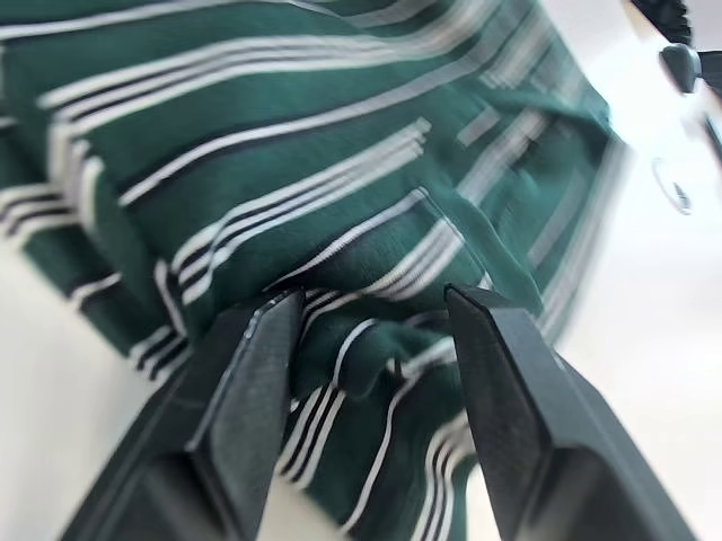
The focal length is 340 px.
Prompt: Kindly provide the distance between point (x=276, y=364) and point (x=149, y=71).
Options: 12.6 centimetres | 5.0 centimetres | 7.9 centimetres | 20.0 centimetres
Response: 7.9 centimetres

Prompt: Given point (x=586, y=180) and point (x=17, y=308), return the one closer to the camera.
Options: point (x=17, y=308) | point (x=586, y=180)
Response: point (x=17, y=308)

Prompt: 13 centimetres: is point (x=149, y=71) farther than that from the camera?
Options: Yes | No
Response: No

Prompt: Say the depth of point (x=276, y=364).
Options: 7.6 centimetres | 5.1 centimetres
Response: 7.6 centimetres

